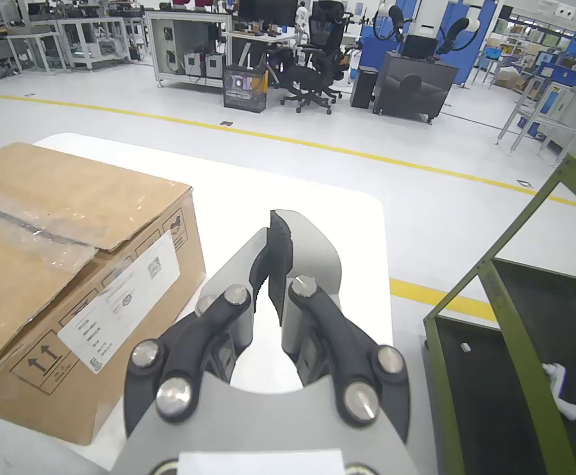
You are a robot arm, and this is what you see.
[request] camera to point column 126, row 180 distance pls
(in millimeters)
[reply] 271
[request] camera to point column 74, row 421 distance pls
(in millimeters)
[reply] 202
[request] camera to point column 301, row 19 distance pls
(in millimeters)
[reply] 3334
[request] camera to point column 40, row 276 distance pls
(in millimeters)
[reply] 172
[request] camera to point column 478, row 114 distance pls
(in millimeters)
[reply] 3913
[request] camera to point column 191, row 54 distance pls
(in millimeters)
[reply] 3003
